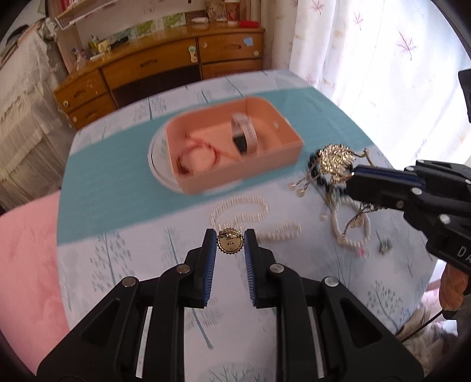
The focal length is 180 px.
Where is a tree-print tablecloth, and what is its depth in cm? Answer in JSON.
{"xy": [132, 264], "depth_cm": 19.4}
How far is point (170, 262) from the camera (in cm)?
19.7
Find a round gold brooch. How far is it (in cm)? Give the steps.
Position in the image: (230, 244)
Endpoints: (230, 227), (230, 254)
Span in pixels = 254 - 227 = 27 px
Physical span ≈ 2.0 cm
Depth = focal length * physical span / span in pixels = 180 * 2.0 / 27 = 13.3 cm
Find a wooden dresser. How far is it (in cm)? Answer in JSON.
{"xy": [165, 68], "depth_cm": 71.5}
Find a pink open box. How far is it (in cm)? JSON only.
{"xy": [235, 164], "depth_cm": 21.8}
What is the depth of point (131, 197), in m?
0.246
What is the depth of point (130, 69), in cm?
65.1
